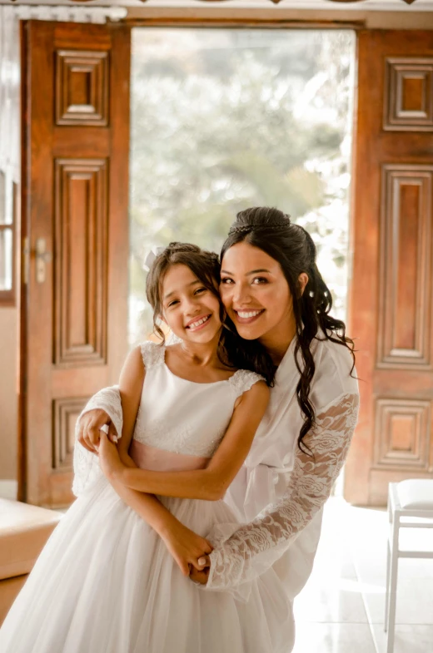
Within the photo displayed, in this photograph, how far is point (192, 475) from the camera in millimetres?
1614

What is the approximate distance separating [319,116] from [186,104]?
5.47ft

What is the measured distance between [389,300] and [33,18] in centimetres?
235

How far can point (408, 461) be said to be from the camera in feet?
13.5

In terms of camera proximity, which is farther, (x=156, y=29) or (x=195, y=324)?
(x=156, y=29)

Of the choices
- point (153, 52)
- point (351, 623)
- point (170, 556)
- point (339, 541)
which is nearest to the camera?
point (170, 556)

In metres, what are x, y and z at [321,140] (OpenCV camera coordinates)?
(1.28, -2.27, 9.19)

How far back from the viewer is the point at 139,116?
9.17m

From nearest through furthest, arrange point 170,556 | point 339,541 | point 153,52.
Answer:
point 170,556, point 339,541, point 153,52

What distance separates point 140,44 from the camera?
9.12m

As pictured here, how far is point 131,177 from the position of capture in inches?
364

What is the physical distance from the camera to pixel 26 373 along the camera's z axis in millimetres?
3891

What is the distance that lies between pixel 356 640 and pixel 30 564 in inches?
47.1

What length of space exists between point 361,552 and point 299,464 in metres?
1.79

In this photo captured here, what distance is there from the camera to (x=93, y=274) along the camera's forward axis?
13.1 ft

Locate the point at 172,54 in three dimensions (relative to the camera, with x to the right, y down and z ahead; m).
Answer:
(-0.54, -3.36, 9.25)

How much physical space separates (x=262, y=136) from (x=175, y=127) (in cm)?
109

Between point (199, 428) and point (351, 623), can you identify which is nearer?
point (199, 428)

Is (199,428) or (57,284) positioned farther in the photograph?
(57,284)

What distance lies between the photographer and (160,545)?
161 centimetres

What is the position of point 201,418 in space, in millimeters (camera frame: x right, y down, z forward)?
(-36, 215, 1746)

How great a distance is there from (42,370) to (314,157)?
19.8ft

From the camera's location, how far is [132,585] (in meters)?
1.54
